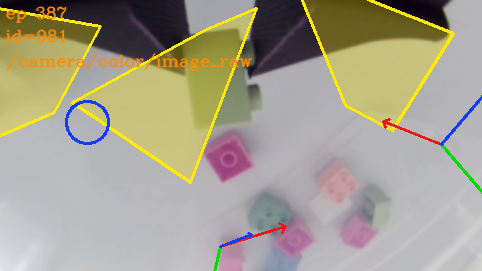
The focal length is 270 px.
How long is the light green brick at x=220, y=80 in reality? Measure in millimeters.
approximately 32 millimeters
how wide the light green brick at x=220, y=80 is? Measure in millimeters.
approximately 20 millimeters
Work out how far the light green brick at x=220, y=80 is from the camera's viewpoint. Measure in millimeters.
approximately 90 millimeters
